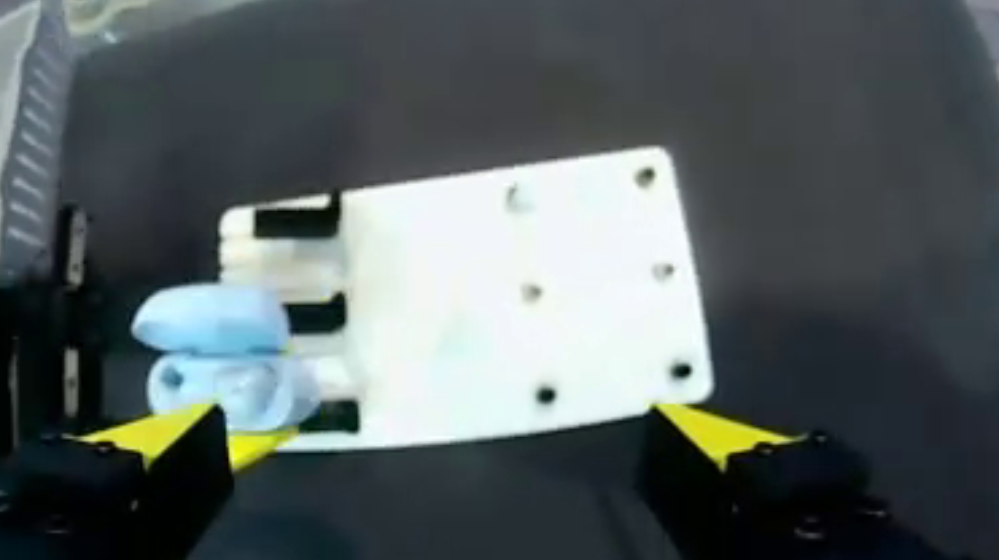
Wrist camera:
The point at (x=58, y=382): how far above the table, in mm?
178 mm.
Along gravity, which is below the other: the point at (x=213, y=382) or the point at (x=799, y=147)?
The point at (x=799, y=147).
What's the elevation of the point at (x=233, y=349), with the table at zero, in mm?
188 mm.
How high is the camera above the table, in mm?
336 mm.
